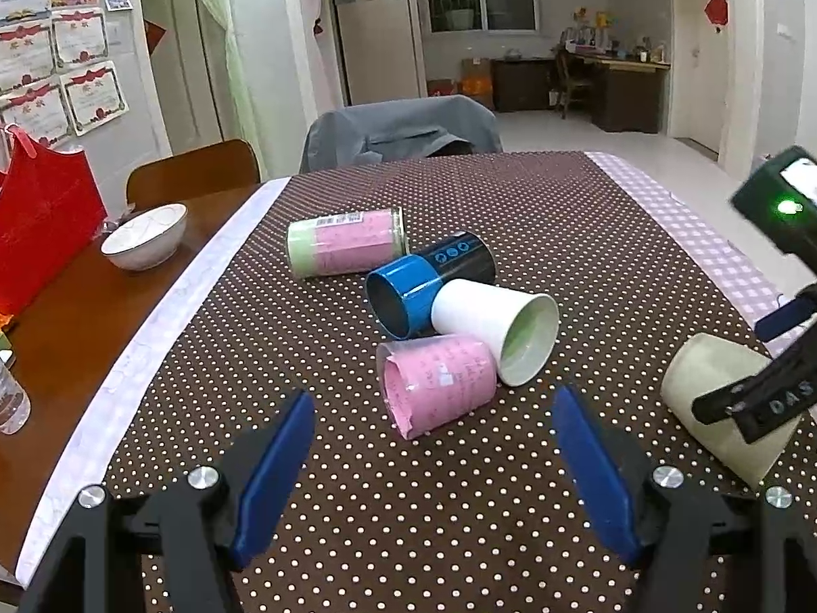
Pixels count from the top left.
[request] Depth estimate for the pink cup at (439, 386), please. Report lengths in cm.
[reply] Close to 26.0 centimeters.
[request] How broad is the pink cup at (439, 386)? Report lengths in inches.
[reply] That'd be about 2.4 inches.
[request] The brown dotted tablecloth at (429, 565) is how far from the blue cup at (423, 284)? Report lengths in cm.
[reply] Estimated: 21.6 centimeters.
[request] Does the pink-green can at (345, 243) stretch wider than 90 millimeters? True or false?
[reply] False
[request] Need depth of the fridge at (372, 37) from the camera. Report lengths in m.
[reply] The fridge at (372, 37) sits about 3.236 meters away.
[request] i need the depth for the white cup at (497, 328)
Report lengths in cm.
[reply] I'd estimate 28.9 centimeters.
